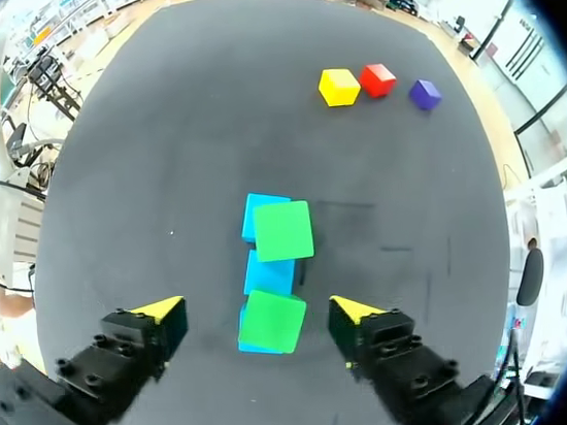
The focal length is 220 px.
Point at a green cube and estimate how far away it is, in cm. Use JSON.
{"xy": [282, 224], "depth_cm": 11.3}
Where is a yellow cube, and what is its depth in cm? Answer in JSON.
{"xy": [337, 86], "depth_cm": 17.0}
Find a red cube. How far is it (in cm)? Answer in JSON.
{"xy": [376, 79], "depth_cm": 18.1}
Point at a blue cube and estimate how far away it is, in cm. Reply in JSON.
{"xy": [255, 199], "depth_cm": 14.6}
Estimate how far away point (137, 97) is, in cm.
20.6
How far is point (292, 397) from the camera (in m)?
0.142
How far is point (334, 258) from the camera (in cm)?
16.7
